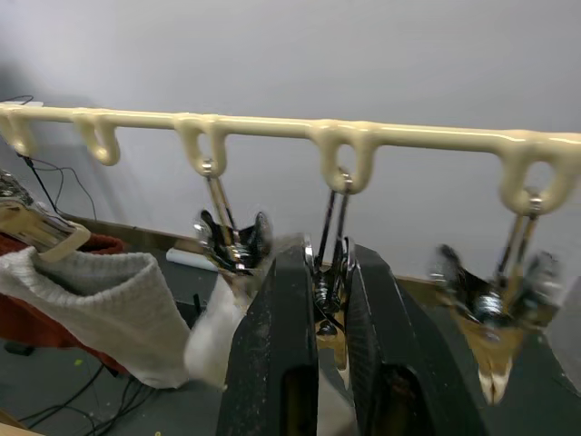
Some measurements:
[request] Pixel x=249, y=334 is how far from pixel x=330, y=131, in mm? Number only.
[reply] 73
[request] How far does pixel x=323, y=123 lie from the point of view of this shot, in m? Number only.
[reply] 0.118
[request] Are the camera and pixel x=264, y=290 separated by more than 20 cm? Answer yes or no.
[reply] No
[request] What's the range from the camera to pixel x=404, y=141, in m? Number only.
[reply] 0.113
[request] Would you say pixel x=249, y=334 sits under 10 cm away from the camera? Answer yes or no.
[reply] Yes
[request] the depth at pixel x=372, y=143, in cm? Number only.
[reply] 11.3
